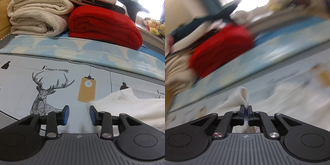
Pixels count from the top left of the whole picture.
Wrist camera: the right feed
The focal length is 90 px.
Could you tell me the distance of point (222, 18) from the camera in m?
0.679

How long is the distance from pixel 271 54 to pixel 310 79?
0.866 ft

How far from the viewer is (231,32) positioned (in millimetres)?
604

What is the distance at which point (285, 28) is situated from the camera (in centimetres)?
67.7

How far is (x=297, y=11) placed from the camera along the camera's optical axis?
2.604 feet

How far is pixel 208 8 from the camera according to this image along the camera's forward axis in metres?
1.195

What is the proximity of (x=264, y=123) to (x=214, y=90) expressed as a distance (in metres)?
0.510

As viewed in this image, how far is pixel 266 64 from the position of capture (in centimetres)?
46.2

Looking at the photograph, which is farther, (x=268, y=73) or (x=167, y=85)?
(x=167, y=85)

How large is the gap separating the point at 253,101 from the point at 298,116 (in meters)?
0.179

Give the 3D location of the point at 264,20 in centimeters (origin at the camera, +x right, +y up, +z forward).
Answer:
(20.2, 73.0, 92.0)

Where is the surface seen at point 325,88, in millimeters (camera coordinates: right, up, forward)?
(254, -16, 229)

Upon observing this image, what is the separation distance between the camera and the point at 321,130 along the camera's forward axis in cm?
5.0

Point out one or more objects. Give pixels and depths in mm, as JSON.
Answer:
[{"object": "white garment", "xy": [243, 95], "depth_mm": 169}]

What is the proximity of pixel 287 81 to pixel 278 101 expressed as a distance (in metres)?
0.087

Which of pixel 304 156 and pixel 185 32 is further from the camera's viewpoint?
pixel 185 32

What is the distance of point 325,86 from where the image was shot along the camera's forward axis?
231mm

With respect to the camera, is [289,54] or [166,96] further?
[166,96]
